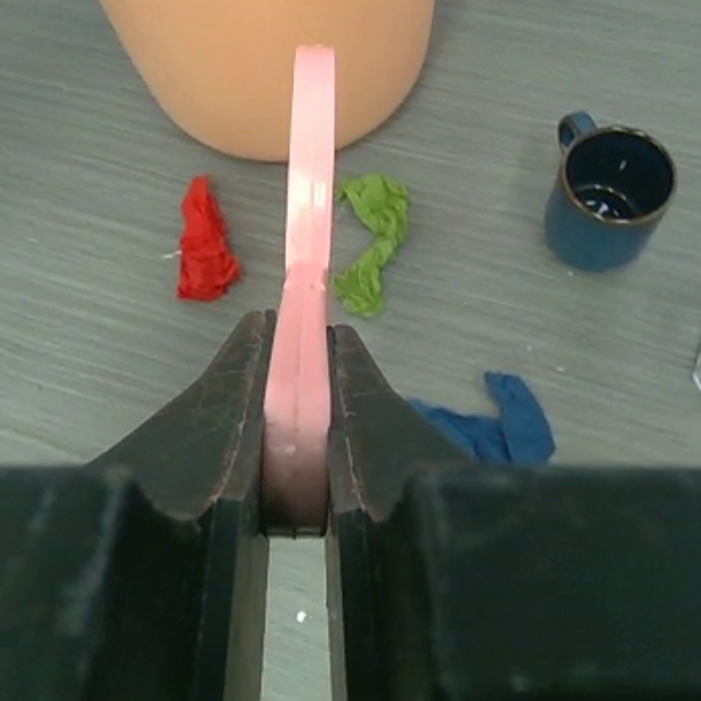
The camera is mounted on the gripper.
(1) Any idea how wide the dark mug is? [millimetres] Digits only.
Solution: 66
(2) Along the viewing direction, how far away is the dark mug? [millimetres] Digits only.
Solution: 492
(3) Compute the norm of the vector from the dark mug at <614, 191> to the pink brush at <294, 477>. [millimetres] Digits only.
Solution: 439
